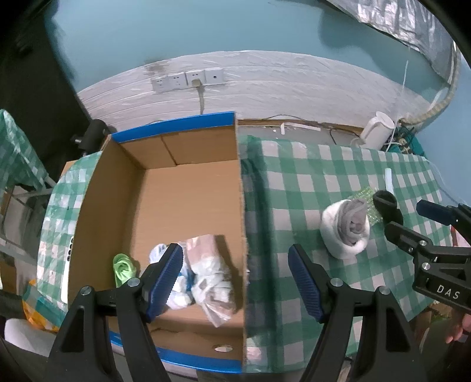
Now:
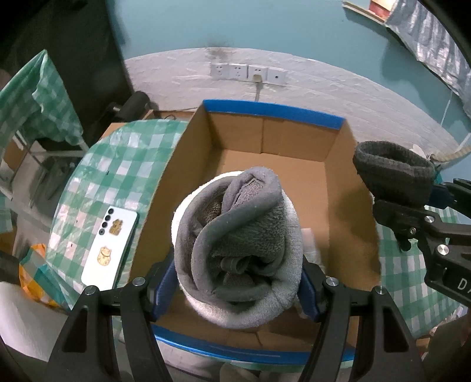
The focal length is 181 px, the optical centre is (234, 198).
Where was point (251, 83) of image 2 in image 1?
[192, 89]
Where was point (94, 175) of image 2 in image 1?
[59, 212]
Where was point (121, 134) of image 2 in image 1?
[72, 172]
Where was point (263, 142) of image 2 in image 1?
[173, 156]
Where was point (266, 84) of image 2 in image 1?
[206, 86]
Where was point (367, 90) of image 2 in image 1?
[313, 67]
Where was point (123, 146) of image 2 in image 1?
[75, 183]
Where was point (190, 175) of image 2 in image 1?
[112, 203]
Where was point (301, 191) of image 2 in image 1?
[213, 195]
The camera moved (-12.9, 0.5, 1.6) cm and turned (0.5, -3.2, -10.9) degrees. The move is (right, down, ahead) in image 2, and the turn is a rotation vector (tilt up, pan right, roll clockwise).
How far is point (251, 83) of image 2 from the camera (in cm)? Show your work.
In image 1: (192, 89)
Lens distortion: too large to triangulate
Depth ≈ 69.7 cm
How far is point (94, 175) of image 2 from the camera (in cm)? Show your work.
In image 1: (59, 212)
Lens distortion: too large to triangulate
Depth ≈ 31.1 cm
